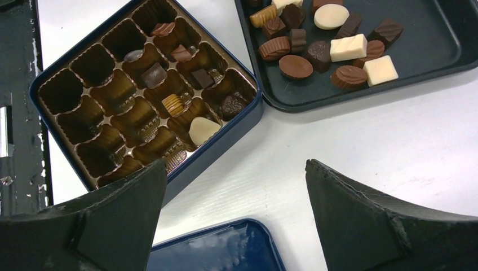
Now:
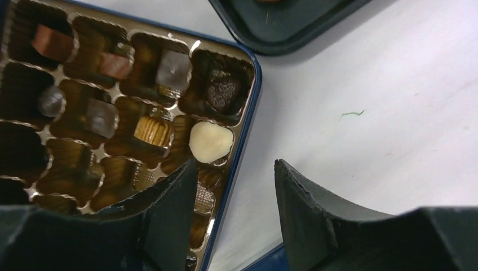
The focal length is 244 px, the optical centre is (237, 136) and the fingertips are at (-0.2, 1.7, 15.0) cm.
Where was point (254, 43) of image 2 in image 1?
[270, 97]
